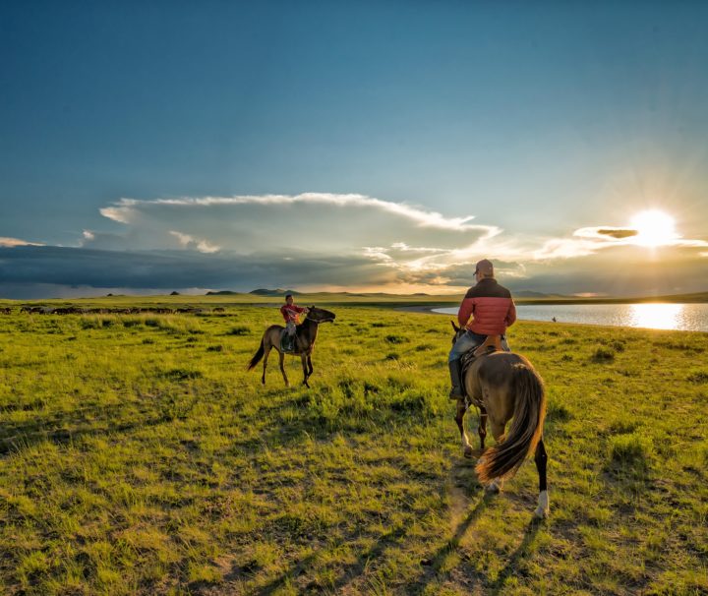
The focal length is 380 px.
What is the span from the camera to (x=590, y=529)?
15.7 ft

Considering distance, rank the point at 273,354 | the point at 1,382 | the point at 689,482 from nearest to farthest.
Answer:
the point at 689,482 < the point at 1,382 < the point at 273,354

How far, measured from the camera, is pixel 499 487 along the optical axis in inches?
227

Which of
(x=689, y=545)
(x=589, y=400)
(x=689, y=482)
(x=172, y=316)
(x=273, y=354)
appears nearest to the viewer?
(x=689, y=545)

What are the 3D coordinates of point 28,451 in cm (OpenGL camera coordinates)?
(-635, -300, -733)

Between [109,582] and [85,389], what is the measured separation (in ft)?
32.6

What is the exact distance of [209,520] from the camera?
507 centimetres

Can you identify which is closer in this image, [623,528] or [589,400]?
[623,528]

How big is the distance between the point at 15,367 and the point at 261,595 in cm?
1746

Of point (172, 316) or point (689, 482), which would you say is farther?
point (172, 316)

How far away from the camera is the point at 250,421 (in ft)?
29.7

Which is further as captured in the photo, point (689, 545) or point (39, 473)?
point (39, 473)

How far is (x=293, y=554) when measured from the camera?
4430 millimetres

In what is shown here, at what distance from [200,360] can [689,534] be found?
1640 cm

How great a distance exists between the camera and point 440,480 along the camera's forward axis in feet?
20.0

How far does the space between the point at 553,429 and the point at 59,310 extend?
2229 inches

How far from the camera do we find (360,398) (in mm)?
10203

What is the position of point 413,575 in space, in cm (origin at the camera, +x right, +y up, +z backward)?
(64, -301, -408)

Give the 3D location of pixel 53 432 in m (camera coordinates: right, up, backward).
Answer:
(-6.78, -3.03, -8.50)

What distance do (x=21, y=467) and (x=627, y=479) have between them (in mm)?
10387

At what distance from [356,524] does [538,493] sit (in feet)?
9.50

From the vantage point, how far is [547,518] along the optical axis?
5055 mm

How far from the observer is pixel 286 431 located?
8.41 meters
